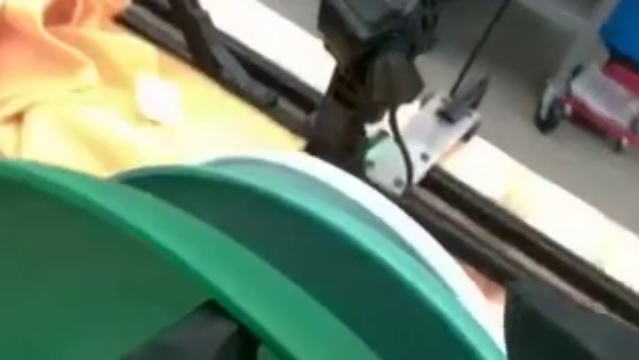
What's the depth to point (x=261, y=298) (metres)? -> 0.092 metres
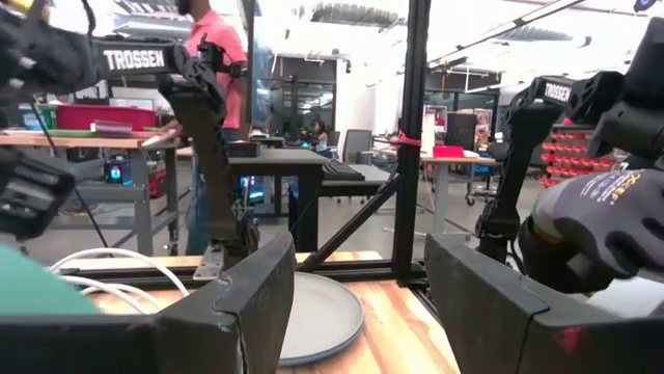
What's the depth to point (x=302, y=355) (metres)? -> 0.476 metres
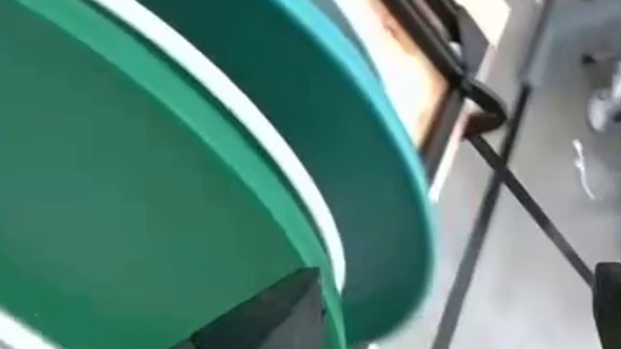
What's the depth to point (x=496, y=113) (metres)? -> 0.595 metres
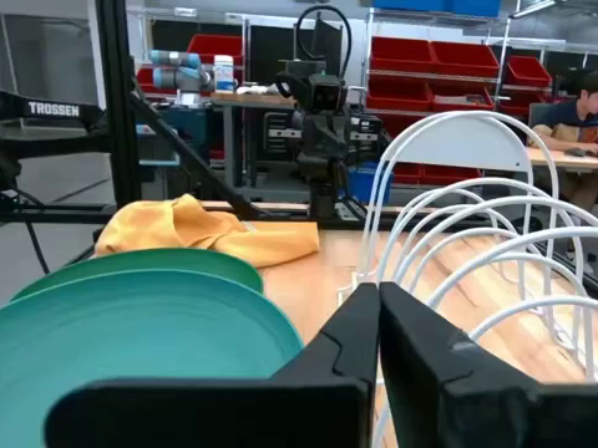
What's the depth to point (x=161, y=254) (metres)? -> 0.526 metres
